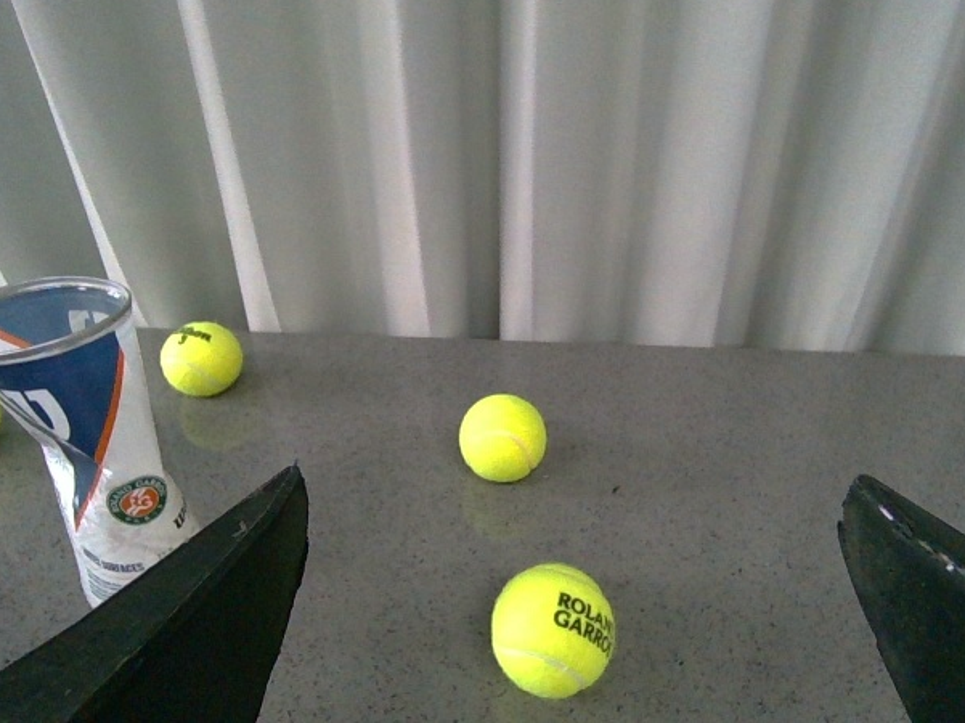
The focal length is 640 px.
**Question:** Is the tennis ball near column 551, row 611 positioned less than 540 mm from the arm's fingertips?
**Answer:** Yes.

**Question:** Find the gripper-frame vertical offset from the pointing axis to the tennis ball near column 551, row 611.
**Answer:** Down: 220 mm.

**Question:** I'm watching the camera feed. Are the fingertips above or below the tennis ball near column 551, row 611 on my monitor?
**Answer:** Above.

